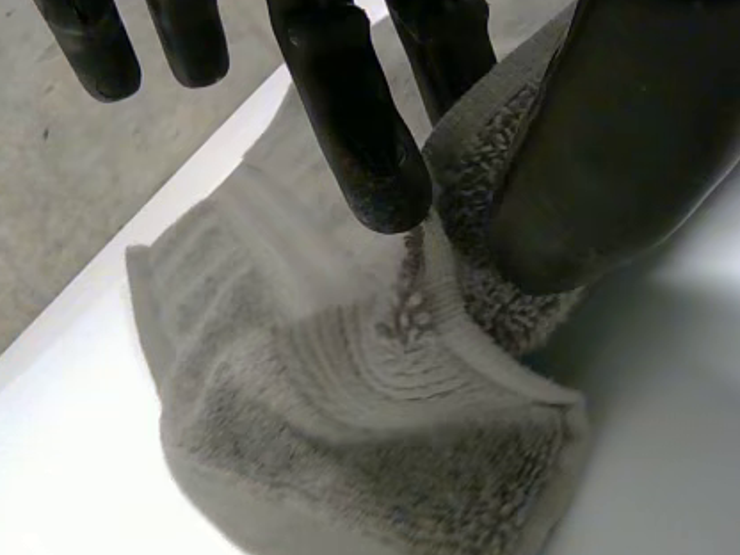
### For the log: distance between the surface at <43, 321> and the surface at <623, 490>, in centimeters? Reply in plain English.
Looks like 57.1 cm.

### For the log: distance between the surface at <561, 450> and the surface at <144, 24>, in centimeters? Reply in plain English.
Looks like 59.2 cm.

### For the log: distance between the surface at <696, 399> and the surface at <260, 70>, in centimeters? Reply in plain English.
Looks like 60.2 cm.

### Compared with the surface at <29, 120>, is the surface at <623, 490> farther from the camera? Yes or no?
no

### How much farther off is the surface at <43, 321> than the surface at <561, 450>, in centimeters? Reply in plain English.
That's about 46.1 cm.

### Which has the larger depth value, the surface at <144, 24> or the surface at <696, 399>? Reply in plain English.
The surface at <144, 24> sits farther back.

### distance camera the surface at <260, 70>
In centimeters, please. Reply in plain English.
It's about 67.2 cm away.

